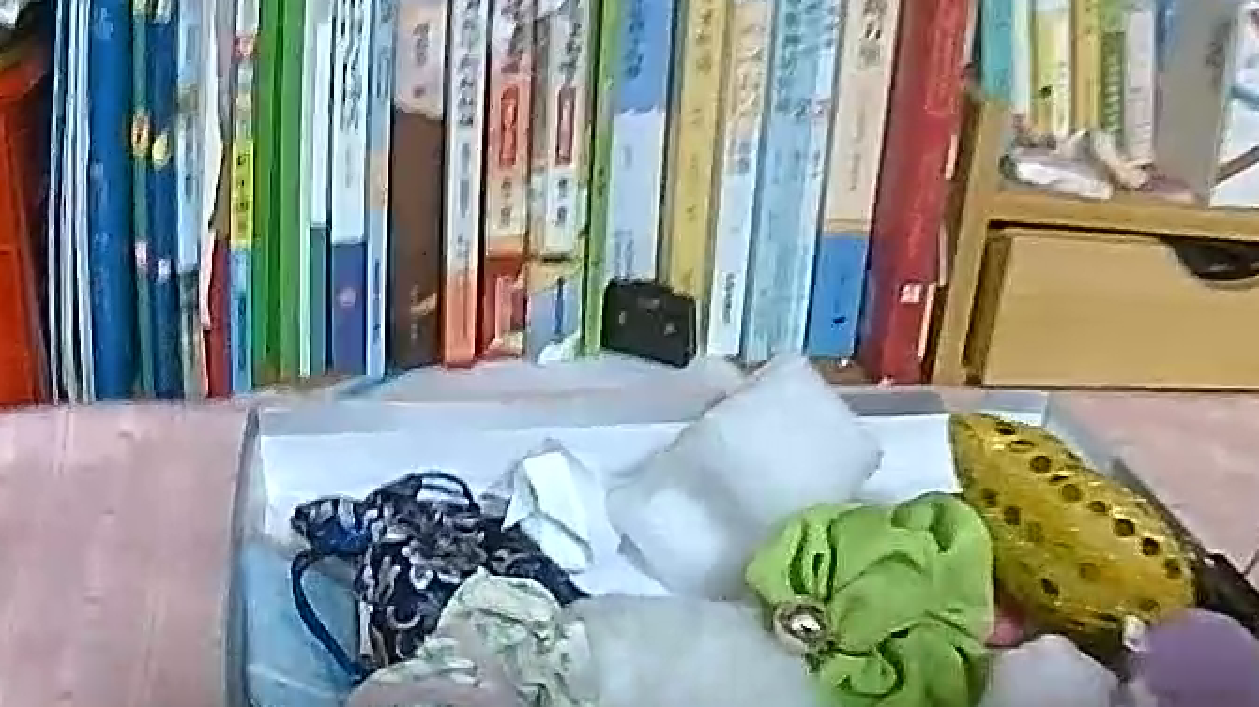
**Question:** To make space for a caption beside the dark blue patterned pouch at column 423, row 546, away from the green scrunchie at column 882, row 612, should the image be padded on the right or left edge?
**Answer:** Left.

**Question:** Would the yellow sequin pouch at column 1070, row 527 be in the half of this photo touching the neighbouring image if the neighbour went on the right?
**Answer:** Yes.

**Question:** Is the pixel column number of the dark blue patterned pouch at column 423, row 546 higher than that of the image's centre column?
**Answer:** No.

